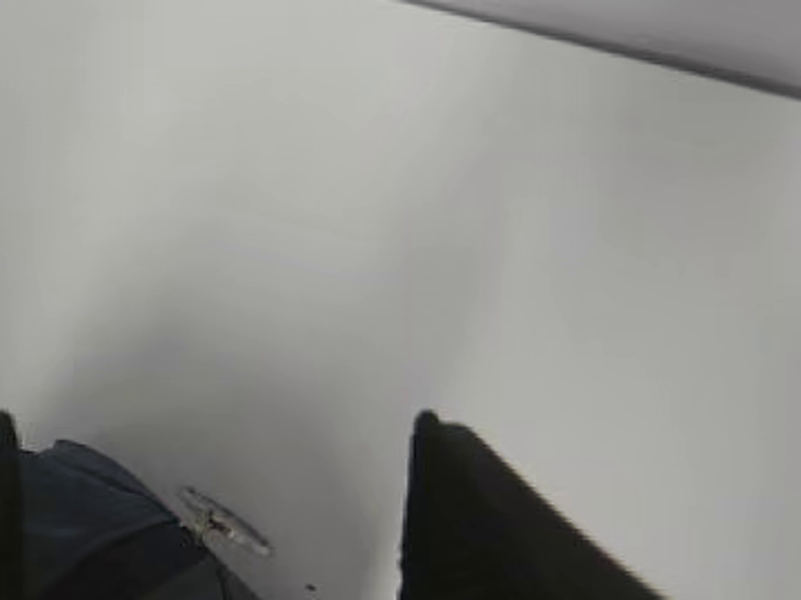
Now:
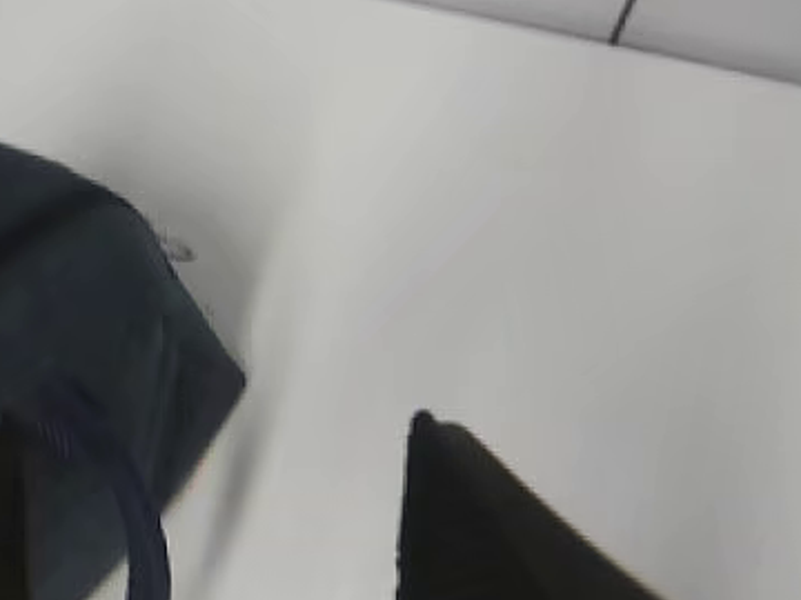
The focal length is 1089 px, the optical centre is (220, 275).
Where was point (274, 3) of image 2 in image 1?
[412, 65]
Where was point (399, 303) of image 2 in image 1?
out of view
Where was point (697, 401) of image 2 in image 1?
out of view
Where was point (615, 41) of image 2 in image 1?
out of view
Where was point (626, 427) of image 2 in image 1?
out of view
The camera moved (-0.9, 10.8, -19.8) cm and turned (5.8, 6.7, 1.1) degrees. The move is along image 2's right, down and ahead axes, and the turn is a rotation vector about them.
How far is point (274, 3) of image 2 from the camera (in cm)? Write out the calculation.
In image 1: (412, 65)
Lens distortion: small
With the camera's turn undone = (412, 65) rotated by (-5.8, -6.7, -1.1) degrees = (278, 177)
Shift in y = 177 - 3 = 174 px
Pixels from centre = 177 - 275 = -98 px
Depth = (focal length × move down - pixels from centre × move ahead) / shift = (1089 × 10.8 - (-98) × (-19.8)) / 174 = (11761.2 - 1940.4) / 174 = 9820.8 / 174 = 56.4 cm
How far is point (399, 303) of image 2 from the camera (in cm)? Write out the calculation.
In image 1: out of view, so can't triangulate
Depth by eye ≈ 50.7 cm
